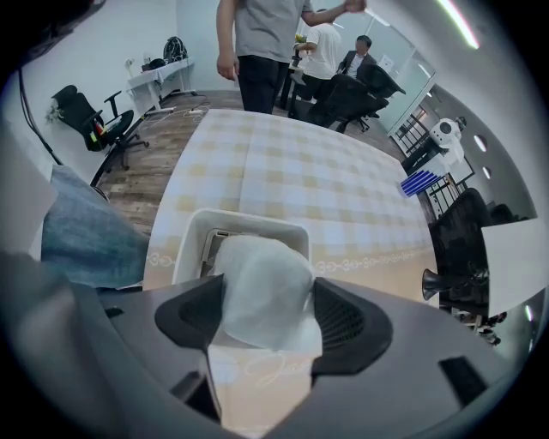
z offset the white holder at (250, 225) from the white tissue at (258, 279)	7 centimetres
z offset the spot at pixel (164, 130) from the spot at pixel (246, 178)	102 centimetres
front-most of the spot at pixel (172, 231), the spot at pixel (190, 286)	the spot at pixel (190, 286)
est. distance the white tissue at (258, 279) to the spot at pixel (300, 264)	3 centimetres
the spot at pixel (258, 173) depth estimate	24 centimetres
